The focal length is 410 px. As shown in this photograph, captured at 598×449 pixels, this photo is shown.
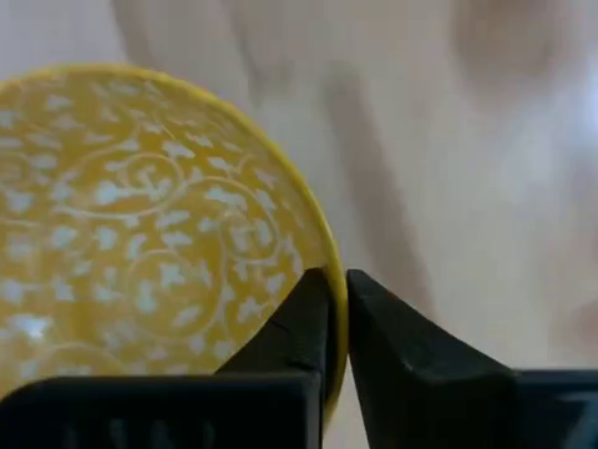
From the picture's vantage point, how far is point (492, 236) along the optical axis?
0.554 ft

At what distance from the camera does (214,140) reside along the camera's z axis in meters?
0.114

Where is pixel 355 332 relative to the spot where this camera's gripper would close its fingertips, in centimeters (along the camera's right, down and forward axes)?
(0.0, 0.5, -2.2)

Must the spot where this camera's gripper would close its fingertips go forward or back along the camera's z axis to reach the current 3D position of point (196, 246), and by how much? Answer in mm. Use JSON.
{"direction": "forward", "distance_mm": 20}

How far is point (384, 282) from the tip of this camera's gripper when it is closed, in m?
0.059

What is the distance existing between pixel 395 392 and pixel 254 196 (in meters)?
0.072

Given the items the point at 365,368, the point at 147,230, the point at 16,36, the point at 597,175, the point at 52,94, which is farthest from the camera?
the point at 597,175

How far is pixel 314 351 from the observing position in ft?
0.211

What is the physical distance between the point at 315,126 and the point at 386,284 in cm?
7.0

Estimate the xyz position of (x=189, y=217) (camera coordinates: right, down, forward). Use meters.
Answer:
(-0.034, -0.002, 0.128)

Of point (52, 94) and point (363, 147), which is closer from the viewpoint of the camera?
point (52, 94)

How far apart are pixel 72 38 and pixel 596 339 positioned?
0.811 feet

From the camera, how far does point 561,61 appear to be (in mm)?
176

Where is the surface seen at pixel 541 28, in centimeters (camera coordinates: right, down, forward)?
(10.7, -8.7, 17.6)

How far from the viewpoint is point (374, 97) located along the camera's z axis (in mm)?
166

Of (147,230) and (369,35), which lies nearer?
(147,230)

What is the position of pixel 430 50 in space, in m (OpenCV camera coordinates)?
(0.056, -0.073, 0.170)

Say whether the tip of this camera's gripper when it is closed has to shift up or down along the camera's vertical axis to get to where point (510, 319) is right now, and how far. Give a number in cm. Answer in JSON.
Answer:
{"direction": "down", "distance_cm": 2.1}

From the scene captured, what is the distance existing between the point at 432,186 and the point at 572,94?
0.255 ft

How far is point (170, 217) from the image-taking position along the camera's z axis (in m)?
0.129

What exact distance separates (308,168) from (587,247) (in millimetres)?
126

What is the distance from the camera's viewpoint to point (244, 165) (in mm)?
117

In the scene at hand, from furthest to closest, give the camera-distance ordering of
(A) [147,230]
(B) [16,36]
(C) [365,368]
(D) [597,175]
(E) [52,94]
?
(D) [597,175]
(B) [16,36]
(A) [147,230]
(E) [52,94]
(C) [365,368]

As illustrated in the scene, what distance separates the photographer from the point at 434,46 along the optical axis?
0.170 meters

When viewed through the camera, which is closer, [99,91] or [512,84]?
[99,91]

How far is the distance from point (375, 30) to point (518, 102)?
0.069 metres

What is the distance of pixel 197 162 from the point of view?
0.397ft
